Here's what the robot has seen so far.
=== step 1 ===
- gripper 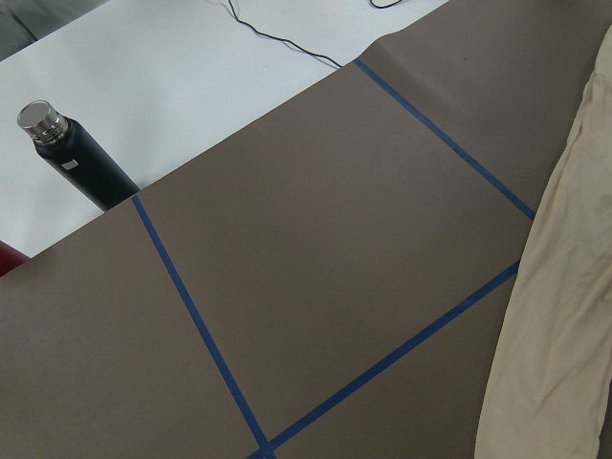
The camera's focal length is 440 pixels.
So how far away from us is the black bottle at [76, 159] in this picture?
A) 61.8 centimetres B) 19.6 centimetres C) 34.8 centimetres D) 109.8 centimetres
A) 61.8 centimetres
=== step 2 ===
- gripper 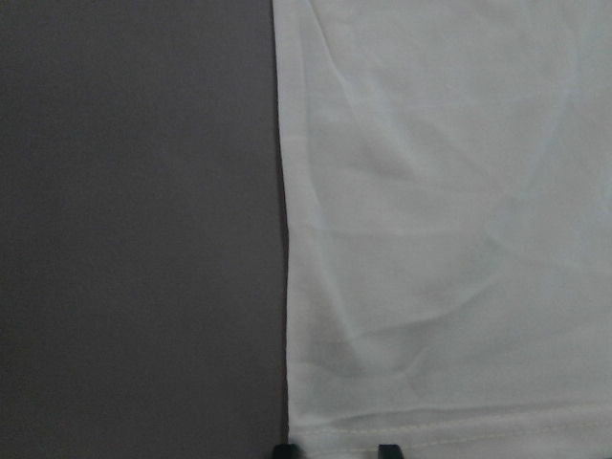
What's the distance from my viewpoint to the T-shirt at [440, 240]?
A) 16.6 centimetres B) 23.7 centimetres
A) 16.6 centimetres
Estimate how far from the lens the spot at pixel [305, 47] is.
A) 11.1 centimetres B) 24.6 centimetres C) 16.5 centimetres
C) 16.5 centimetres
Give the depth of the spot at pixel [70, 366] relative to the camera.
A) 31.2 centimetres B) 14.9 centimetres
B) 14.9 centimetres
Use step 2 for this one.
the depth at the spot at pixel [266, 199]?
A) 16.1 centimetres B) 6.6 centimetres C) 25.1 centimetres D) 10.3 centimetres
A) 16.1 centimetres
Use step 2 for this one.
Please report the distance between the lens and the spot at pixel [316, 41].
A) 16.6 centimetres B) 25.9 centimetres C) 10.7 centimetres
A) 16.6 centimetres
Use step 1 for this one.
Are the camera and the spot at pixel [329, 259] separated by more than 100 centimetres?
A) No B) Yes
A) No
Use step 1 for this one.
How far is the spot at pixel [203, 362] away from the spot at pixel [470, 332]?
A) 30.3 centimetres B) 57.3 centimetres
A) 30.3 centimetres
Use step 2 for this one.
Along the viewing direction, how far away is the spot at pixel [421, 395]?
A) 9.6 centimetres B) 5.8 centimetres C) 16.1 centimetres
C) 16.1 centimetres
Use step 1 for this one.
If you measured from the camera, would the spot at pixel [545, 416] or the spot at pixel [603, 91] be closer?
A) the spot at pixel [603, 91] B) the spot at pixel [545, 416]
B) the spot at pixel [545, 416]
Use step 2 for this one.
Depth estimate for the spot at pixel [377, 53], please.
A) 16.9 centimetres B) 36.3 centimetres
A) 16.9 centimetres
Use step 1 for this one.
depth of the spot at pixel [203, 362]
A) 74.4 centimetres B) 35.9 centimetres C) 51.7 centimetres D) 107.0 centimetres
C) 51.7 centimetres
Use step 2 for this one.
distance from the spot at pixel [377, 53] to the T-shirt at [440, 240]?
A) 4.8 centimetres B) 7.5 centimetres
B) 7.5 centimetres
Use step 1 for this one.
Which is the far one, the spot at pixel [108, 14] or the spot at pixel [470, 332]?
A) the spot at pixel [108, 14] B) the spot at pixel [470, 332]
A) the spot at pixel [108, 14]
